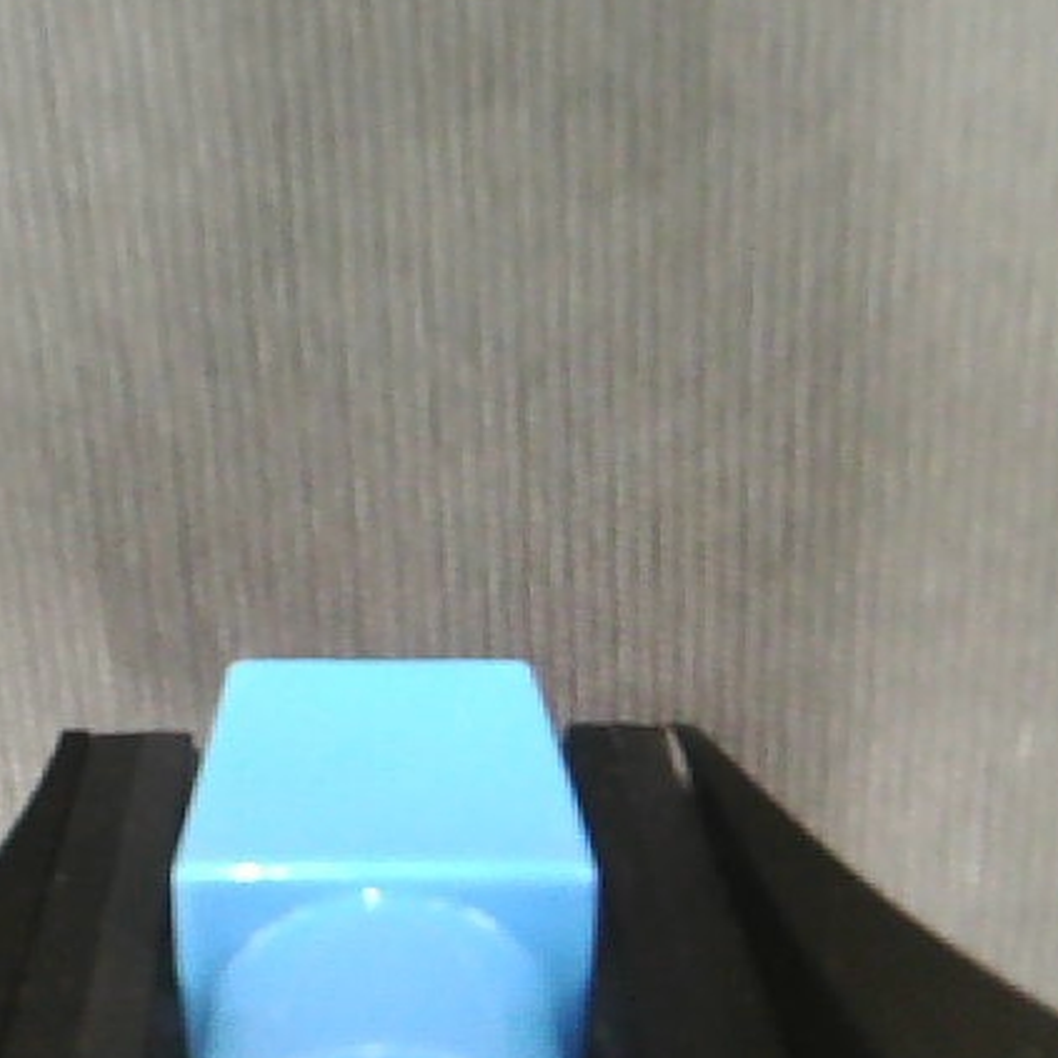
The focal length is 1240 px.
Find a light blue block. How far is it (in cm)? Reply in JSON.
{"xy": [381, 804], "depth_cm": 9.1}
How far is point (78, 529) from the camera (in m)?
0.14
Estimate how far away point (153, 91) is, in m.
0.13
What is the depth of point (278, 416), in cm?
13.4
